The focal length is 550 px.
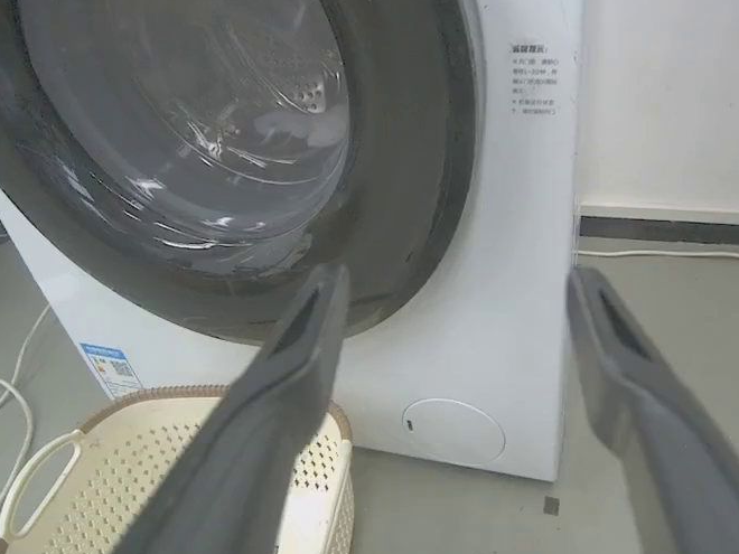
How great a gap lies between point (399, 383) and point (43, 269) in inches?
16.83

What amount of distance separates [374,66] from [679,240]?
2.612ft

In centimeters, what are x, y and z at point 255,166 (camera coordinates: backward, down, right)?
(-51.6, -10.2, -10.4)

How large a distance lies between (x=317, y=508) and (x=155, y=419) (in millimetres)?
207

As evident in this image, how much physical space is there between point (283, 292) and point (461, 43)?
0.261 meters

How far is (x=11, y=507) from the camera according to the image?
527 millimetres

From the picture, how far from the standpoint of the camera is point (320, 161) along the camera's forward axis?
18.78 inches

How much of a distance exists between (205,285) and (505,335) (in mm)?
272

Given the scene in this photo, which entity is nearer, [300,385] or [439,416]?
[300,385]

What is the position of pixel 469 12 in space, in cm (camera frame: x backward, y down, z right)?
(-31.0, -15.5, 5.8)

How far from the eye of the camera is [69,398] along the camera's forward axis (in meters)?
0.879

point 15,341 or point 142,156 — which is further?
point 15,341

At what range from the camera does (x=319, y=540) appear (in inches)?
17.70

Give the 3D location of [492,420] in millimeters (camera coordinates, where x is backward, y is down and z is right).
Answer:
(-559, 147, 125)

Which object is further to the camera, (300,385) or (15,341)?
(15,341)

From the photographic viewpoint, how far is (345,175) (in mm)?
397

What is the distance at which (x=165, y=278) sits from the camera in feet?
1.752

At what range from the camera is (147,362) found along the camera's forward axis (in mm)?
714

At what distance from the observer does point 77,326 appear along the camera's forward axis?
2.359 ft

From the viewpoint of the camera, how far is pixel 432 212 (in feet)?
1.195

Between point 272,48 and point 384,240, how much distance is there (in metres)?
0.178

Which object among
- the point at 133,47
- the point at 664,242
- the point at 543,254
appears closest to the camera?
the point at 543,254

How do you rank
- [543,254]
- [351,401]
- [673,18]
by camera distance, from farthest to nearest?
1. [673,18]
2. [351,401]
3. [543,254]
